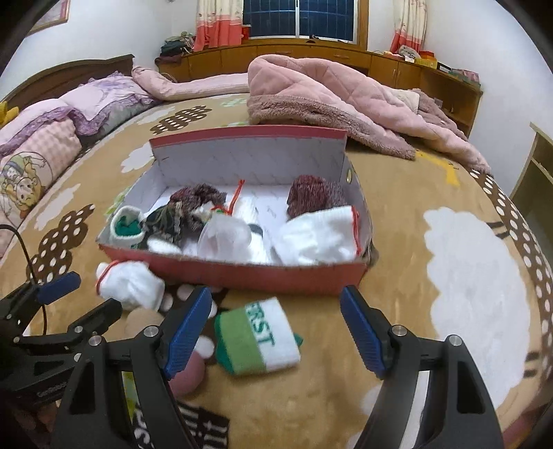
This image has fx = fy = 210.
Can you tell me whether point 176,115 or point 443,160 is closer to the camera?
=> Point 443,160.
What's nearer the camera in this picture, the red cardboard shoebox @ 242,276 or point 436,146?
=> The red cardboard shoebox @ 242,276.
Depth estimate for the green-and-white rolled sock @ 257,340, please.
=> About 127 millimeters.
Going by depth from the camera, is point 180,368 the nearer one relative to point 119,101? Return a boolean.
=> True
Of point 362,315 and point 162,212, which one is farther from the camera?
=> Point 162,212.
